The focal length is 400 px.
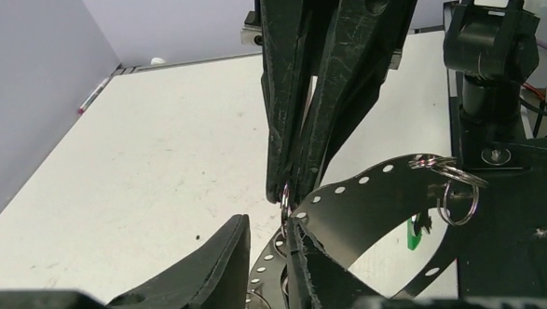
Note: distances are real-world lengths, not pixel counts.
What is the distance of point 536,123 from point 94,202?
24.48 inches

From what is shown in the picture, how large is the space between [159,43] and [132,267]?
0.60m

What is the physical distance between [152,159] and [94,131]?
0.20 m

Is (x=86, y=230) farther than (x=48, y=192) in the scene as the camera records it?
No

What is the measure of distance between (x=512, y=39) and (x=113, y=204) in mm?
552

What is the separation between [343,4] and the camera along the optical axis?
5.59 inches

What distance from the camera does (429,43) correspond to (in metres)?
0.67

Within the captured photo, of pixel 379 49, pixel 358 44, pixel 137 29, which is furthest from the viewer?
pixel 137 29

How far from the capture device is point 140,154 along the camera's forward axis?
2.234 feet

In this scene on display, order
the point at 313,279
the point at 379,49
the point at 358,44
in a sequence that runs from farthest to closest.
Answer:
the point at 379,49 > the point at 358,44 > the point at 313,279

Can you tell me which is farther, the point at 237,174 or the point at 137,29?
the point at 137,29

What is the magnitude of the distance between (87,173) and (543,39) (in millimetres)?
746

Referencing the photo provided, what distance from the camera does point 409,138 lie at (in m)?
0.53

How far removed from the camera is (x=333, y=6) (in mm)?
158

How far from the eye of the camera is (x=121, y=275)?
1.639 ft

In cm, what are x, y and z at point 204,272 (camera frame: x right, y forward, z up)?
(-1.5, 8.9, -2.6)

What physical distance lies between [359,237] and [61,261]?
0.52 metres

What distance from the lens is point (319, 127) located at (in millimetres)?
150

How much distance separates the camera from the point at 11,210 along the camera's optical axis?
0.68 meters

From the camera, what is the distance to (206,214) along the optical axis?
1.742 feet

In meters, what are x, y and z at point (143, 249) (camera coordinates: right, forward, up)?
(-0.168, 0.518, -0.124)

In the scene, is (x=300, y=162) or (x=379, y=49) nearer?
(x=300, y=162)

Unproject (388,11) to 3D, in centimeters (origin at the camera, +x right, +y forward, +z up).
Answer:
(4.1, 14.4, 5.0)
